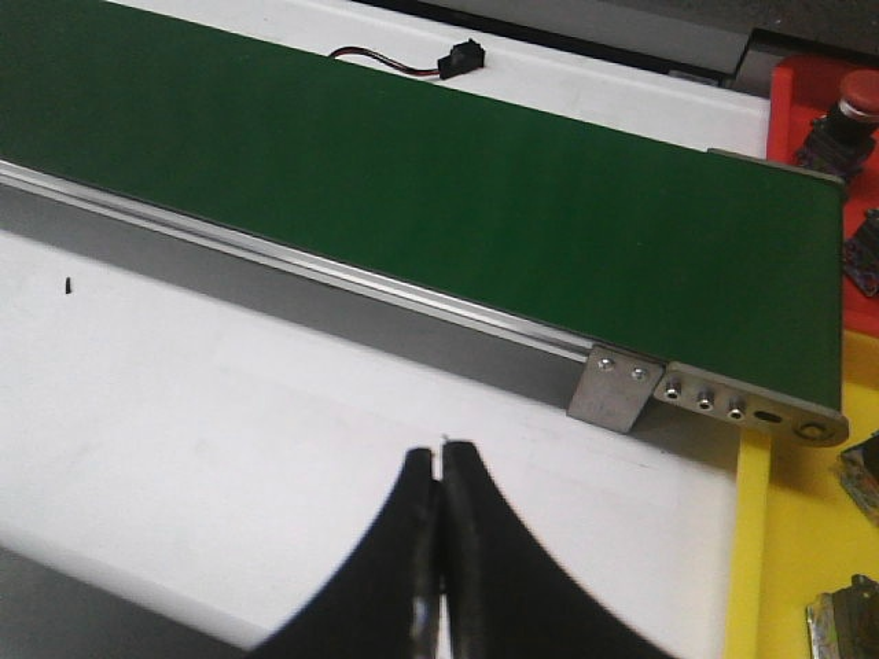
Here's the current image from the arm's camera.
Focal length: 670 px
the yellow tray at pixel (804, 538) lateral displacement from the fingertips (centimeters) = 17.5 right
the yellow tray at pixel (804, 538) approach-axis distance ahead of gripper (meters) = 0.176
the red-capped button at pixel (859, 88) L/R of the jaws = right
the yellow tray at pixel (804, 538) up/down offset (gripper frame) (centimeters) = 14.8 down
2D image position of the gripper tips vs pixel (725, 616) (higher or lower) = higher
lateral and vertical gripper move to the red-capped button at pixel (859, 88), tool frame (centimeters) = 25.4 right, then 5.4 up
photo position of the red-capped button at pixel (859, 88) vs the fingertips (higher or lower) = higher
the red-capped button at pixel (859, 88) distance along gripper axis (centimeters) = 34.3
